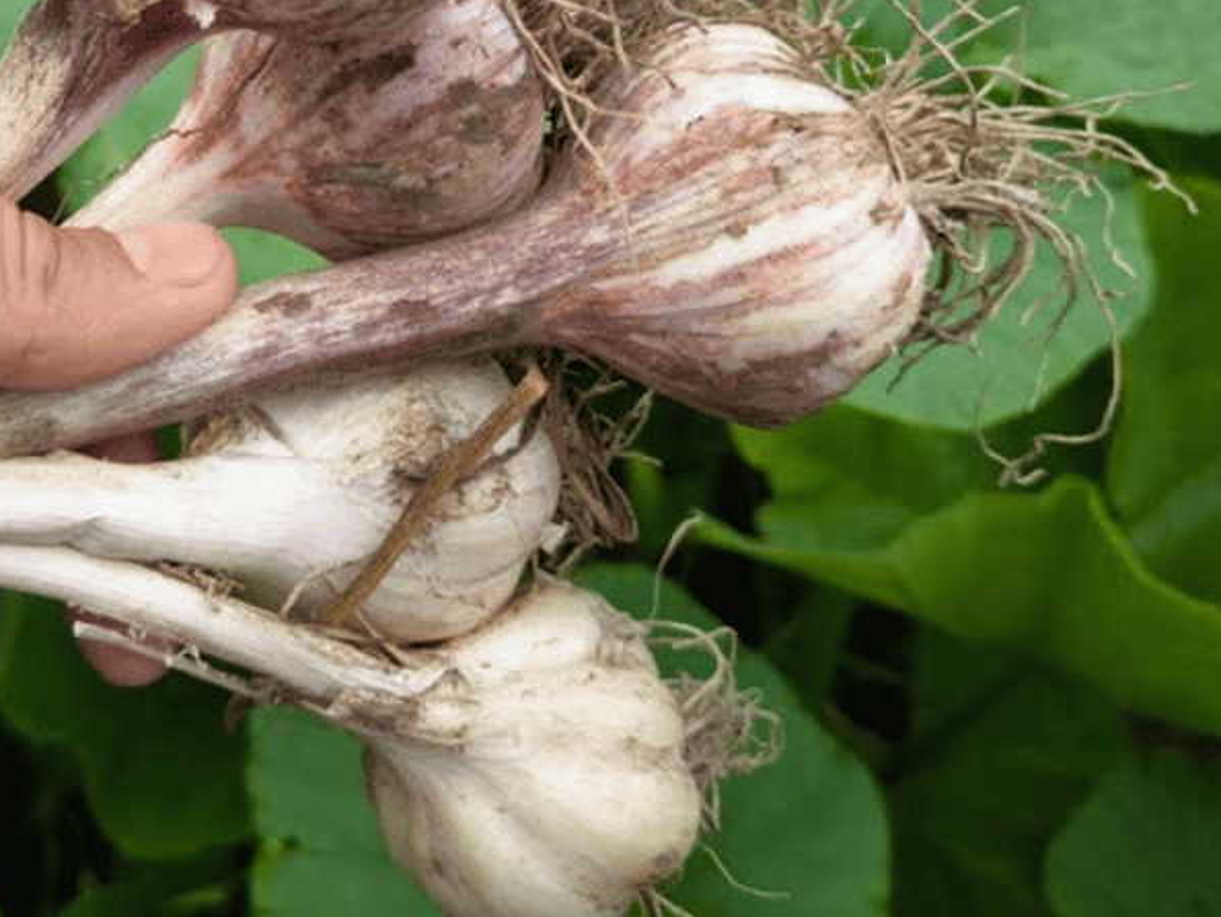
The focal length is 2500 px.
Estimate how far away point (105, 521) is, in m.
0.327
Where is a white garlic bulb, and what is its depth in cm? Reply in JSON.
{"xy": [344, 134], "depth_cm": 33.5}
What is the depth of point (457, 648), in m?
0.345
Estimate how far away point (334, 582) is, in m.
0.340
